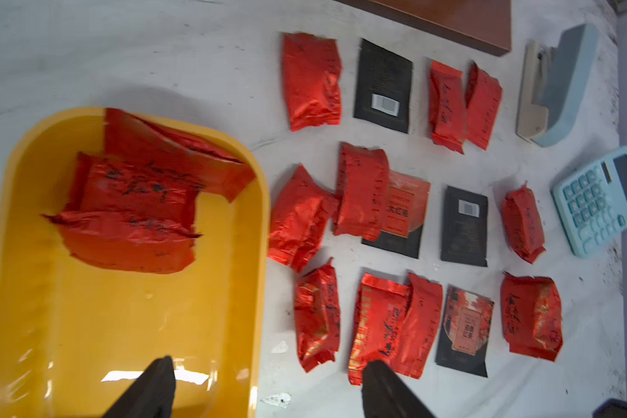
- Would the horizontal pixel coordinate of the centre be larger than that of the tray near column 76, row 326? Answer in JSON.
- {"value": "yes"}
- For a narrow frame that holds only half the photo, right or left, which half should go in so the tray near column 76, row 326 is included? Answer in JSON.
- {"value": "left"}
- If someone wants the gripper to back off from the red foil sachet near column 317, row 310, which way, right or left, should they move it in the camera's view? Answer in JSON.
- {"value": "left"}
